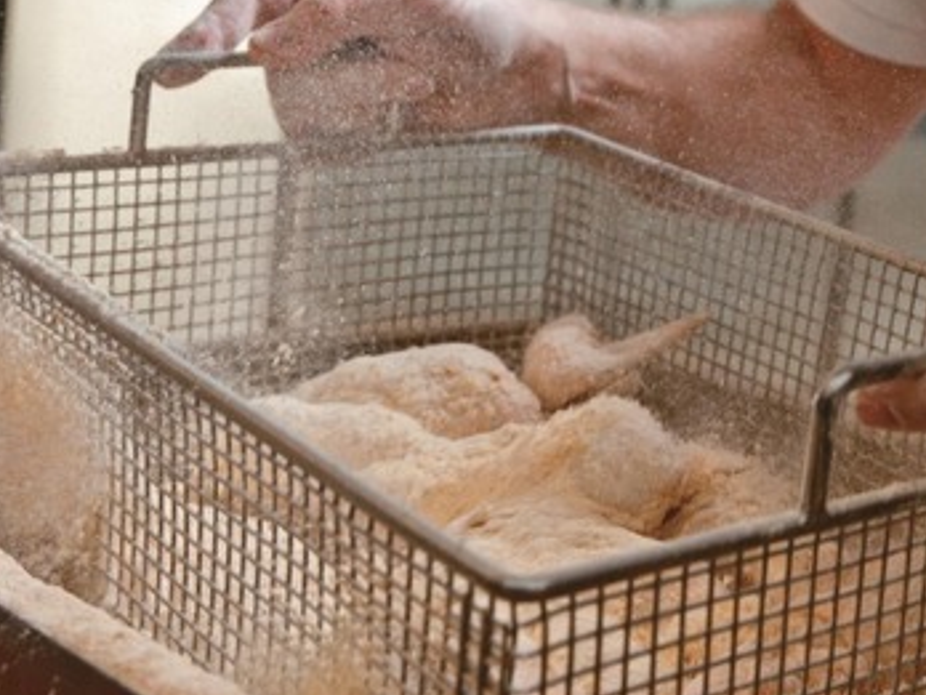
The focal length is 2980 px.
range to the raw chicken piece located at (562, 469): 100.7 cm
